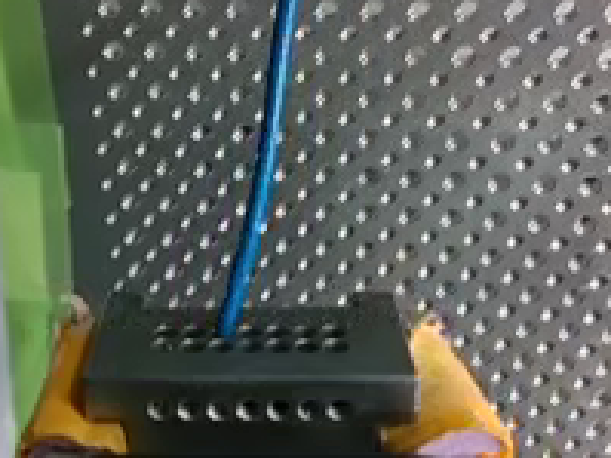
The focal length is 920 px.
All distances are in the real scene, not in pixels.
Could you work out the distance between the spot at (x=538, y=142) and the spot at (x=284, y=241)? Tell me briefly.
roughly 131 mm
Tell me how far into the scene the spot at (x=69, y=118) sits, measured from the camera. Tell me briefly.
It's about 448 mm away.
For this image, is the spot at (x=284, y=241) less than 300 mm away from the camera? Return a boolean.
False
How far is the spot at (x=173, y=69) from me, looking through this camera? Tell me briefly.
Roughly 433 mm from the viewpoint.
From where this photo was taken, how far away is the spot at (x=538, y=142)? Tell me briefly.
Depth: 428 mm.
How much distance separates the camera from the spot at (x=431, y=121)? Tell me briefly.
Its depth is about 432 mm.
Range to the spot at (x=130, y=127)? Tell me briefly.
Its depth is about 446 mm.
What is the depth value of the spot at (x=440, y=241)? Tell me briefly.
Roughly 457 mm.
